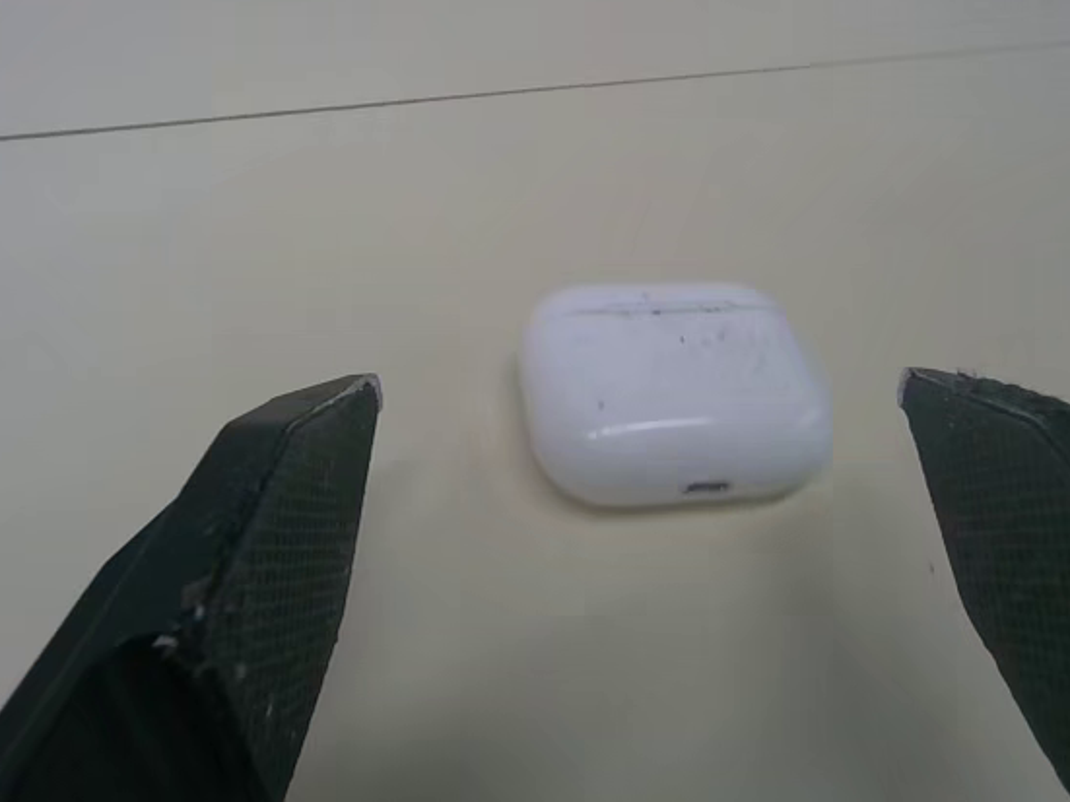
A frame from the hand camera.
* **grip width for the case:** 54 mm
* **the case camera depth:** 131 mm
